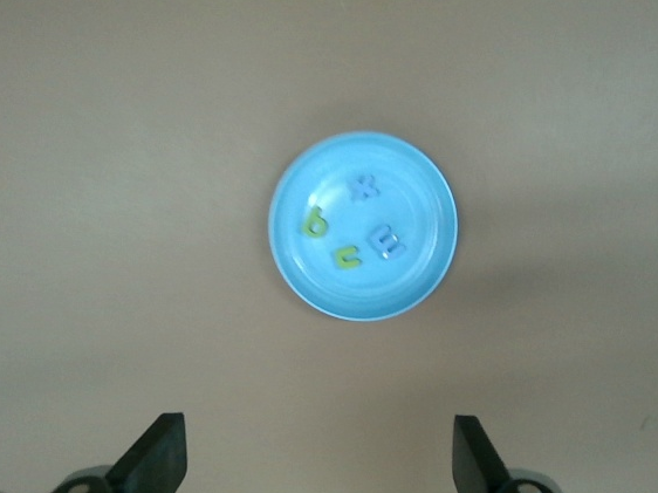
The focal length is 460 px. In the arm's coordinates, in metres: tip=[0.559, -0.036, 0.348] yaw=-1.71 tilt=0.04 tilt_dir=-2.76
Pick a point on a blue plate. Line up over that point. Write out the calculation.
Blue plate: at (363, 224)
Spot straight below the gripper: (332, 286)
Error right in the picture ≈ 0.036 m
Error up in the picture ≈ 0.070 m
Picture right, in the arm's axes = (cos(yaw), sin(yaw)) = (cos(-1.71), sin(-1.71)) = (-0.139, -0.990)
Picture up, in the arm's axes = (-sin(yaw), cos(yaw)) = (0.990, -0.139)
Move = error right * picture right + error up * picture up = 0.036 * (-0.139, -0.990) + 0.070 * (0.990, -0.139) = (0.064, -0.045) m
New position = tip + move = (0.559, -0.036) + (0.064, -0.045) = (0.623, -0.081) m
Length of the move = sqrt(0.064^2 + (-0.045)^2) = 0.078 m
Lined up before moving (within 0.02 m)? 0.078 >= 0.02, so no
